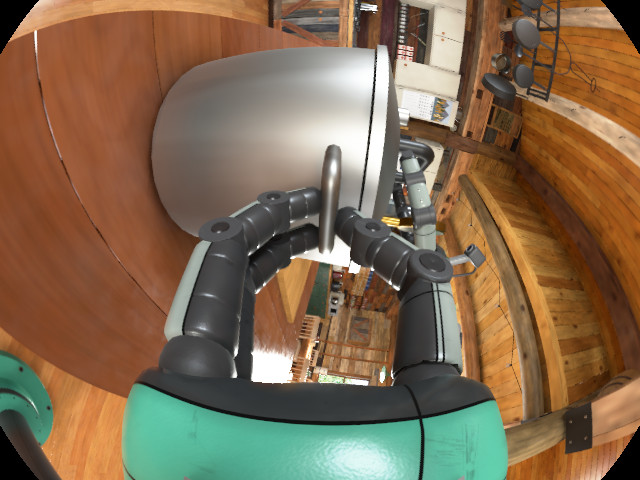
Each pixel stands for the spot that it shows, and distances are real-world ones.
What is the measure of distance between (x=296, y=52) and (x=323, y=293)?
4840 millimetres

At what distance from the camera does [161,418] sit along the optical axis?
20mm

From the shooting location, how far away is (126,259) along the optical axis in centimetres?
15.5

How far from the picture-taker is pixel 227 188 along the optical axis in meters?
0.160

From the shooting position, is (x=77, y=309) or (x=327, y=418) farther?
(x=77, y=309)

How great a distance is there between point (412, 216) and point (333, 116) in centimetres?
11.2

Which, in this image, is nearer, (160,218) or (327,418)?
(327,418)

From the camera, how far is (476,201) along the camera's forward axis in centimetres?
220.0

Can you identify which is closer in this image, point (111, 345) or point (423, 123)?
point (111, 345)

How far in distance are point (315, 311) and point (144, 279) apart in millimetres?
5581

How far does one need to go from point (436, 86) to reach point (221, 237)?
2.879 m

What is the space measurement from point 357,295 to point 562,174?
4.770 meters

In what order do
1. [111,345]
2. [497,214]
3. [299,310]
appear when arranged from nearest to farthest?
[111,345] → [299,310] → [497,214]

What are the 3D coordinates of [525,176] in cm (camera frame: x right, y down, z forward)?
(278.8, -86.2, 202.2)

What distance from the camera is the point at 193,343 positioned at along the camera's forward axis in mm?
38

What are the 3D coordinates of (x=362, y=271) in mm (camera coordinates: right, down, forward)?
(887, 658, 4566)

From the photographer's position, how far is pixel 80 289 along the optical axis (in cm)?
10.2

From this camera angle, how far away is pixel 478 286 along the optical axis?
6.959ft

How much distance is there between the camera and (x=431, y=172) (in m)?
2.673

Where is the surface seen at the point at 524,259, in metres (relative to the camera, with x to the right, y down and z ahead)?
(1.787, 0.170, 1.362)

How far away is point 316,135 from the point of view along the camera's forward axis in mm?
132

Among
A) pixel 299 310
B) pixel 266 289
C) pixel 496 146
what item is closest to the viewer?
pixel 266 289

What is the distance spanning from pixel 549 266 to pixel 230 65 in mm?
2651
